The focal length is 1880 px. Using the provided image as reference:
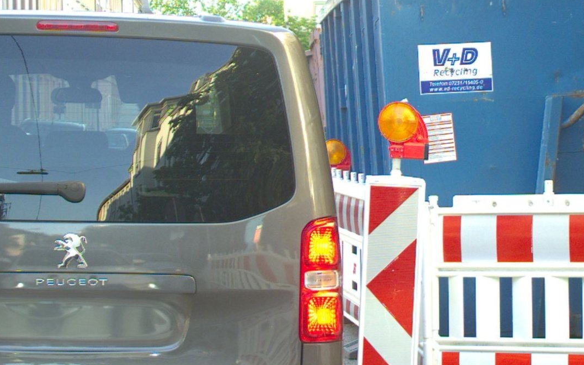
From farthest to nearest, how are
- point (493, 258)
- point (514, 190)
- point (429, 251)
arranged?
1. point (514, 190)
2. point (493, 258)
3. point (429, 251)

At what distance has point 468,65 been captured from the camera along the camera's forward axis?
11319 mm

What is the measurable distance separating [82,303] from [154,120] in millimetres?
607

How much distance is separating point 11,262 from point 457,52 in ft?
19.3

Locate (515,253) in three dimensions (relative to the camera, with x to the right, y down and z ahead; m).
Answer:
(1.19, 0.37, 9.96)

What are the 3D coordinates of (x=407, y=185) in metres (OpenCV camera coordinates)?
(0.69, 0.02, 11.30)

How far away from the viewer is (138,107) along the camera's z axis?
5.85 m

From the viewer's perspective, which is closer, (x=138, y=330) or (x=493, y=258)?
(x=138, y=330)

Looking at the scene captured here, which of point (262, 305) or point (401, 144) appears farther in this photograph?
point (401, 144)

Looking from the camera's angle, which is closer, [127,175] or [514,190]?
[127,175]

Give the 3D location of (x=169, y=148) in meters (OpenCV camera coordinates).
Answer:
(-0.39, -0.11, 5.93)

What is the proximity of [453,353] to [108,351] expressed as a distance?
4.42 m

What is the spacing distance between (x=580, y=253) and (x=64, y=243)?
458cm

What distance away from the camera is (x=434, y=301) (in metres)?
9.36

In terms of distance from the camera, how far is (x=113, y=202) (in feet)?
19.4

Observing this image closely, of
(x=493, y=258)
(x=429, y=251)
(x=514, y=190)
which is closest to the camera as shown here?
(x=429, y=251)

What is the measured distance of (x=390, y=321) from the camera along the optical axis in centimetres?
938

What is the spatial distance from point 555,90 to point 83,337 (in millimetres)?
5957

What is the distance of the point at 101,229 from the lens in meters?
5.94

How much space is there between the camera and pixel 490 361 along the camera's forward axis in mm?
10020

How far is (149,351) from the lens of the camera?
231 inches

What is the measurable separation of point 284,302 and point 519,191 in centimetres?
556

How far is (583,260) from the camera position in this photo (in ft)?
32.3
